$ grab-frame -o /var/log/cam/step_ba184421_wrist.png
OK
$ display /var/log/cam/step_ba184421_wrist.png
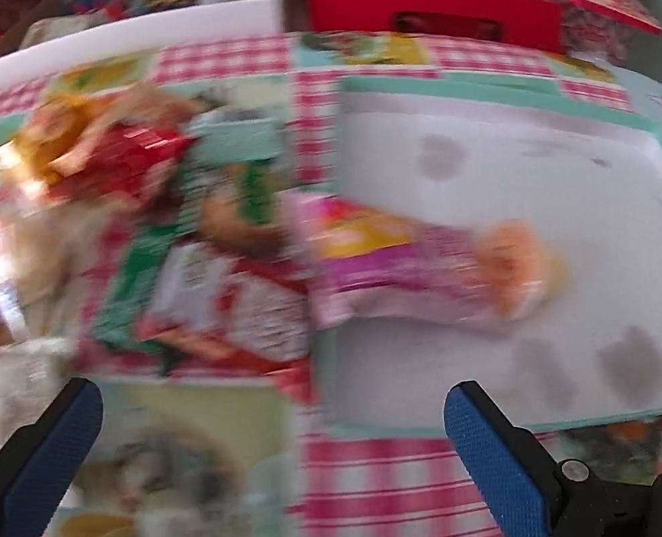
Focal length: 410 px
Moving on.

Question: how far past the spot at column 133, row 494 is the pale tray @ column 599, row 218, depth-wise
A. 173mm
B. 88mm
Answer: B. 88mm

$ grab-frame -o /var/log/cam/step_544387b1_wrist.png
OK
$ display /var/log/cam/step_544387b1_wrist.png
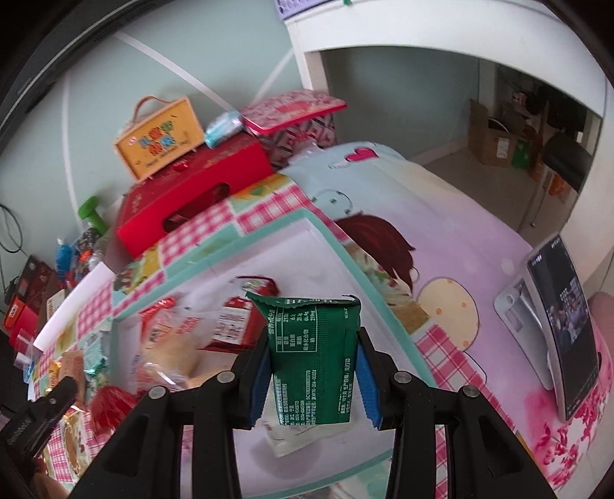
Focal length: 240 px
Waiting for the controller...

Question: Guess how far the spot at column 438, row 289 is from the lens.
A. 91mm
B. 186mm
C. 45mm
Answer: B. 186mm

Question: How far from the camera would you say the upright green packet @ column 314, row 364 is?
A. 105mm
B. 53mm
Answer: A. 105mm

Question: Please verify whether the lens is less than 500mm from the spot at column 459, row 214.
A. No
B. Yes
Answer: B. Yes

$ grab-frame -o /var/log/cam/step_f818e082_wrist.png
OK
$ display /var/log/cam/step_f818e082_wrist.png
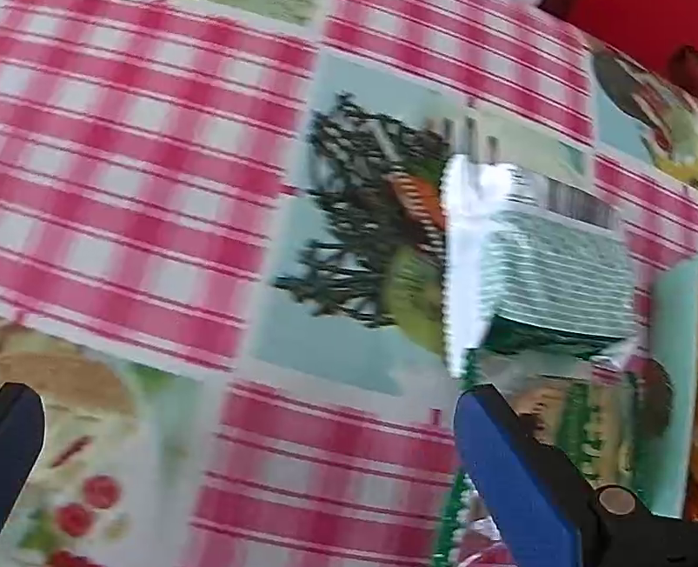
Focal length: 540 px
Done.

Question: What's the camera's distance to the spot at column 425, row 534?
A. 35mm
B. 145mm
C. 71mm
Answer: B. 145mm

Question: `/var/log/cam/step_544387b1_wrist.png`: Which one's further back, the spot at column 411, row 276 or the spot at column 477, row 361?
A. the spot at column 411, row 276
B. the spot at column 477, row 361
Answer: A. the spot at column 411, row 276

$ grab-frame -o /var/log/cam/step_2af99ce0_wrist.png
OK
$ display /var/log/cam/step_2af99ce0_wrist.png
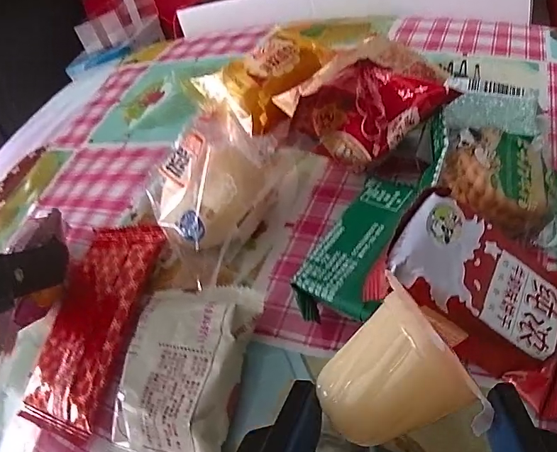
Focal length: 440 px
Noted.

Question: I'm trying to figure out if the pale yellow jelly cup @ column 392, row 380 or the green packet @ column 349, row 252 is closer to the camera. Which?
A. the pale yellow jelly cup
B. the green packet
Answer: A. the pale yellow jelly cup

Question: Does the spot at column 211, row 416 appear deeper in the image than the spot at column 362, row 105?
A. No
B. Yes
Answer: A. No

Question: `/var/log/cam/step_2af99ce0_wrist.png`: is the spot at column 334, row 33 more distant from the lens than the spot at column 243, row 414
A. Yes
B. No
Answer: A. Yes

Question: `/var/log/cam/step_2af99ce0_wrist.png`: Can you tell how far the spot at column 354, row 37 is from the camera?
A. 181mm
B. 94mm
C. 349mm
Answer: C. 349mm

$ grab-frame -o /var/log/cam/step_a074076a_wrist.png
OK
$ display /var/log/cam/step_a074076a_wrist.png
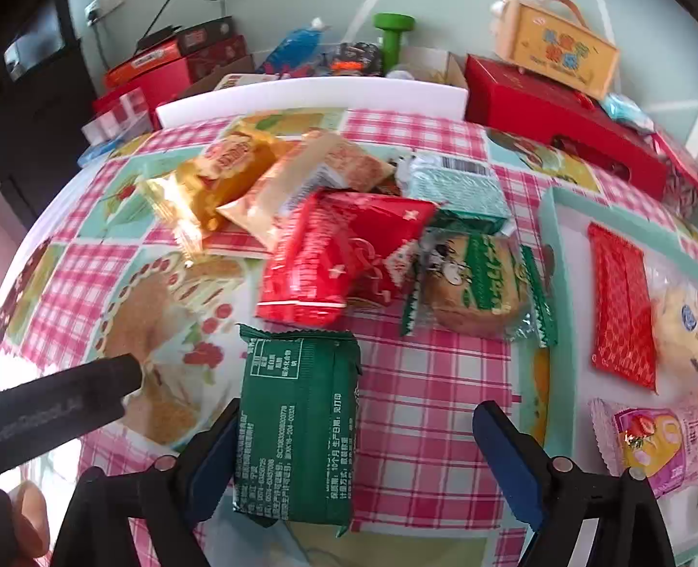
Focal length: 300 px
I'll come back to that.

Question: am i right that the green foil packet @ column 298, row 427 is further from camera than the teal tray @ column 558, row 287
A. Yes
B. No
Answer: B. No

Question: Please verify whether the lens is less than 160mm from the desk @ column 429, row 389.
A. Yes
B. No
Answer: A. Yes

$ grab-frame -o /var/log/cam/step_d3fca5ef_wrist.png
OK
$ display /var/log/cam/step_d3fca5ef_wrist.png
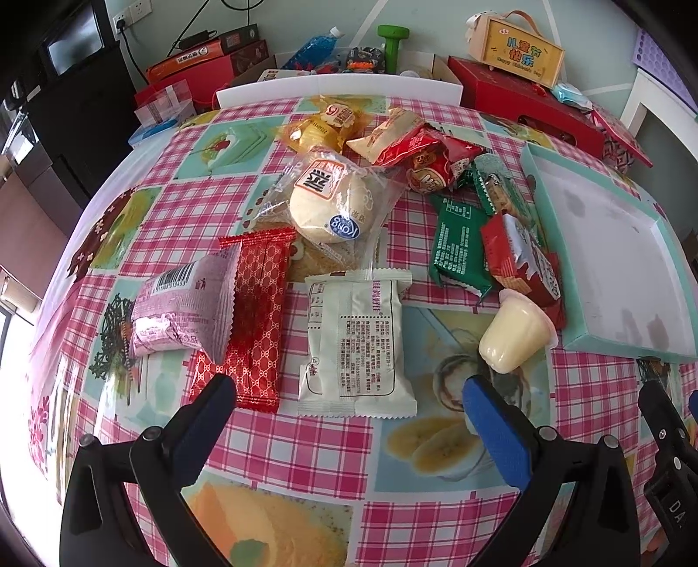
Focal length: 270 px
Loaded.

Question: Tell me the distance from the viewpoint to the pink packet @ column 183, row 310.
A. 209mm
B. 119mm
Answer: B. 119mm

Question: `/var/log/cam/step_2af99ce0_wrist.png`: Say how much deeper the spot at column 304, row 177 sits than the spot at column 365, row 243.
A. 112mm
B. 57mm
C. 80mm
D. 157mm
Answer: C. 80mm

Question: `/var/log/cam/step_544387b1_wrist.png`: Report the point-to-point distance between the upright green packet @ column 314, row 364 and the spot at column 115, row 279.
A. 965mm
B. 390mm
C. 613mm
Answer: B. 390mm

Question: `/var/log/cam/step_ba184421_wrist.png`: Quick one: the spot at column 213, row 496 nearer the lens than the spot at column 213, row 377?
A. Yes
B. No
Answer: A. Yes

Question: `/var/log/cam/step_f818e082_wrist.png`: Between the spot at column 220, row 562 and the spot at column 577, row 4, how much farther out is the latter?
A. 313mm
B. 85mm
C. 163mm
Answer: C. 163mm

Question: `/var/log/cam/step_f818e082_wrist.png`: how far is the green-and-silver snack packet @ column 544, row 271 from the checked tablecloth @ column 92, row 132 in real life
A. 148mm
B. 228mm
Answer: A. 148mm

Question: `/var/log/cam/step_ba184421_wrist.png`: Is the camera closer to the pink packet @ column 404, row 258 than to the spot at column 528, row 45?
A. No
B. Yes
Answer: B. Yes

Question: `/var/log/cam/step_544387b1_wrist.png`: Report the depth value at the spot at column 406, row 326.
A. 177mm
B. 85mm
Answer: A. 177mm

